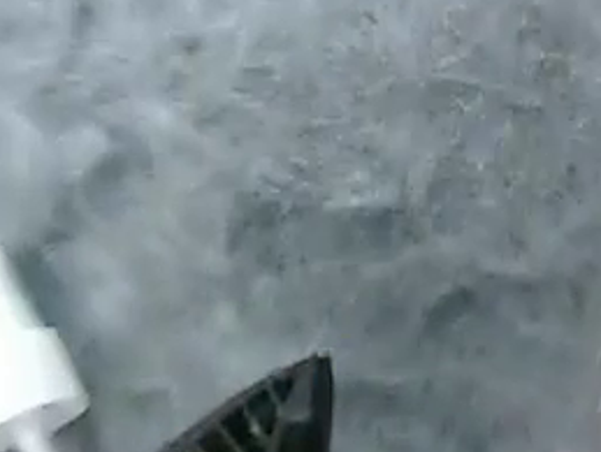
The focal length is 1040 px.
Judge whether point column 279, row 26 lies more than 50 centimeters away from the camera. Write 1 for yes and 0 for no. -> 0
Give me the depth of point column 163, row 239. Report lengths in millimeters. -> 241
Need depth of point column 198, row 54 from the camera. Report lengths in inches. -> 9.9
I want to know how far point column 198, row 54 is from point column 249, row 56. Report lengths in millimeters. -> 12
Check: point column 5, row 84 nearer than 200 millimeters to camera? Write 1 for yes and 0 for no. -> 0
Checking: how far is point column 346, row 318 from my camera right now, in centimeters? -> 23.0
